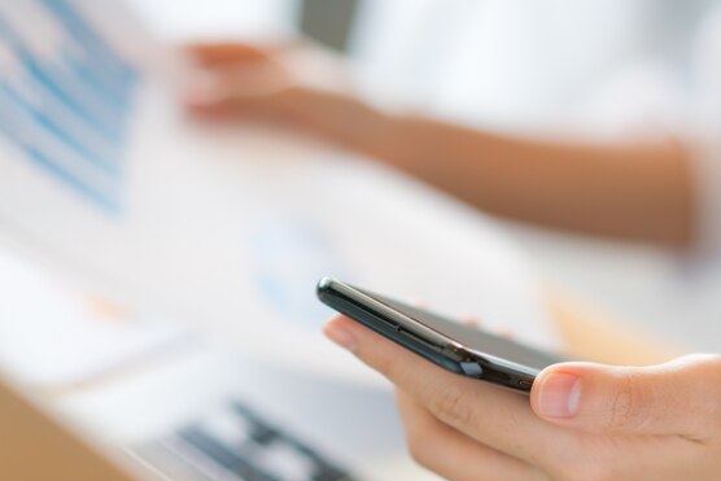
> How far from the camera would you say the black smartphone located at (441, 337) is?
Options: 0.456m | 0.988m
0.456m
